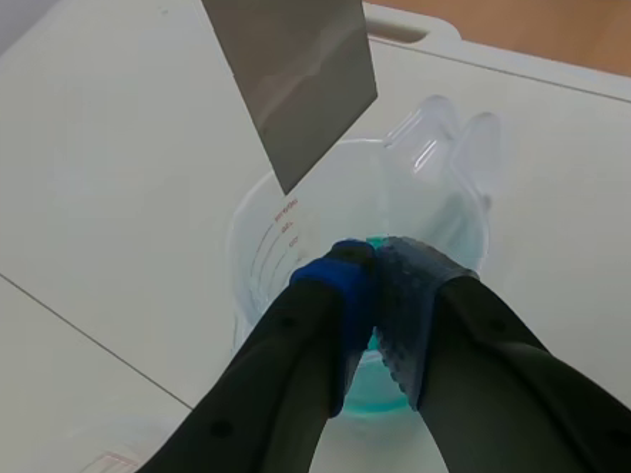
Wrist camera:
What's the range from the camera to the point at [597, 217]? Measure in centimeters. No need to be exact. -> Approx. 27 cm
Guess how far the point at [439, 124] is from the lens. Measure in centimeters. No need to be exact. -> Approx. 24 cm
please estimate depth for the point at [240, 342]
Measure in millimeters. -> Approx. 289 mm
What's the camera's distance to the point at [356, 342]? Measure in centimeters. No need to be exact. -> Approx. 12 cm
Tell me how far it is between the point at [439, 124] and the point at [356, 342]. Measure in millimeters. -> Approx. 143 mm
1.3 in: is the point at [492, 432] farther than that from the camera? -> Yes
